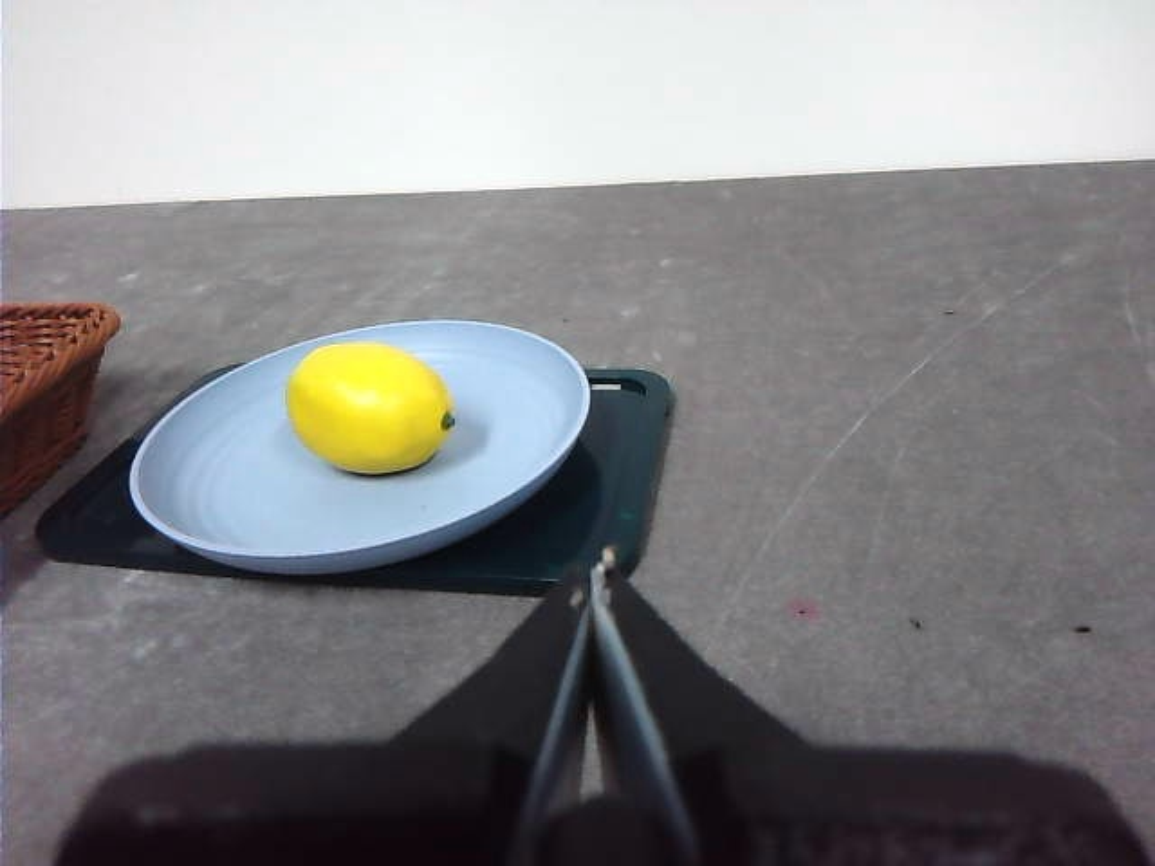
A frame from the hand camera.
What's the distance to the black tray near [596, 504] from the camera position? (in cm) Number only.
34.1

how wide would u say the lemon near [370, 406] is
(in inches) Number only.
2.8

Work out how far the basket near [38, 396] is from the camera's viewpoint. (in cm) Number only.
36.7

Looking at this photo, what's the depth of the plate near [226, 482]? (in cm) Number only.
36.9

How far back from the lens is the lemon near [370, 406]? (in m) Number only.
0.336

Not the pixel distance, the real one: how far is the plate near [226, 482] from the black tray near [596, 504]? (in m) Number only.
0.170

